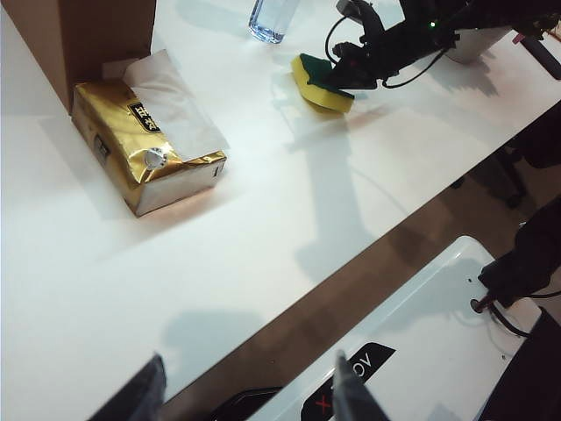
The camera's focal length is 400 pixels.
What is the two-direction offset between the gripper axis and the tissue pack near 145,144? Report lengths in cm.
The gripper should go 13.2 cm left and 5.1 cm down.

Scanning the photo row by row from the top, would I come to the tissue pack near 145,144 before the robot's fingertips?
Yes.

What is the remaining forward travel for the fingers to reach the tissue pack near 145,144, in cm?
About 30.4 cm.

